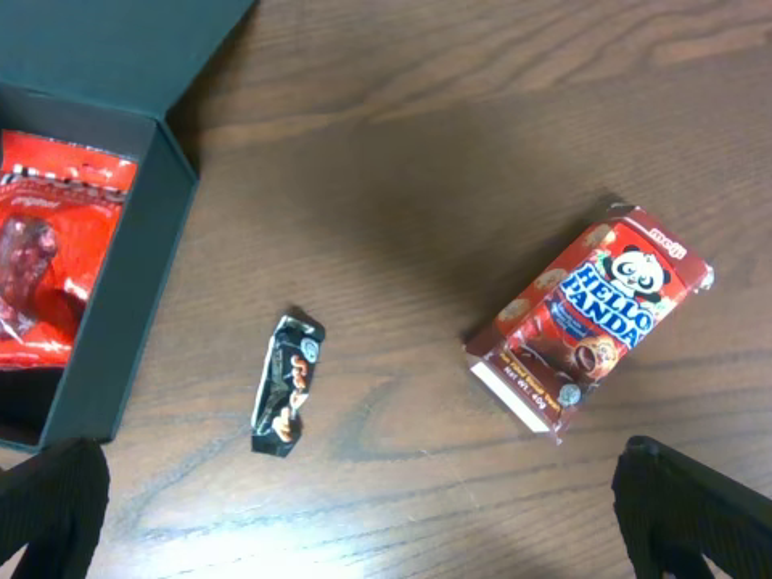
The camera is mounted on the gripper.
Side offset from my fingertips to the black box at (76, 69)? A rough figure will do.
Answer:
left 16cm
Is the gripper going to be short of the dark wrapper at (293, 351) even after moving 30cm in the direction it points?
Answer:
no
Measure the sideways offset of the dark wrapper at (293, 351) from the jaws. A rough figure will do.
Answer:
left 4cm
In the end effector frame, what up/down move lines me up with the black box? A rough figure will do.
Answer:
up 6cm
How far does the hand have to reach forward to get level with the black box? A rough figure will do.
Answer:
around 24cm
